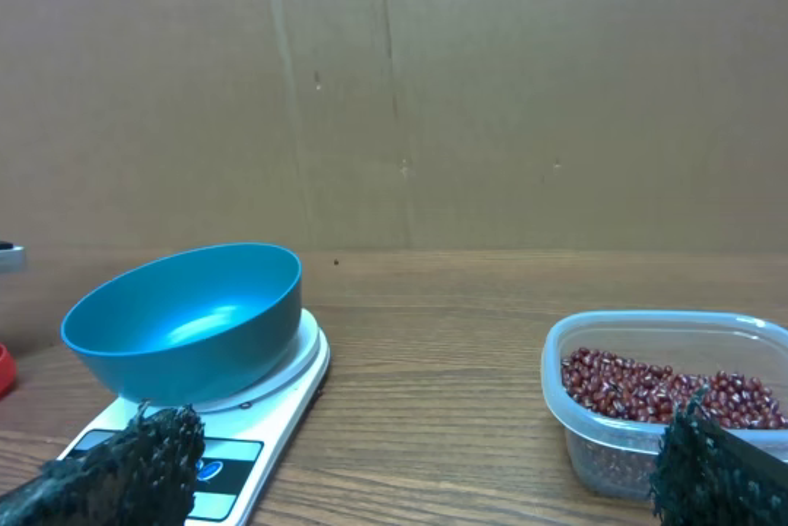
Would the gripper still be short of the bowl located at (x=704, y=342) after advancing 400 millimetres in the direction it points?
No.
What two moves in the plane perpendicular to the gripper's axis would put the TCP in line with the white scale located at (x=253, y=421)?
Left 132 millimetres / down 174 millimetres.
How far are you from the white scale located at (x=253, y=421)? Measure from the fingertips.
~288 millimetres.
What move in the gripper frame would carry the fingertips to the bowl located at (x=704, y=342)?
Right 184 millimetres / down 115 millimetres / forward 202 millimetres.
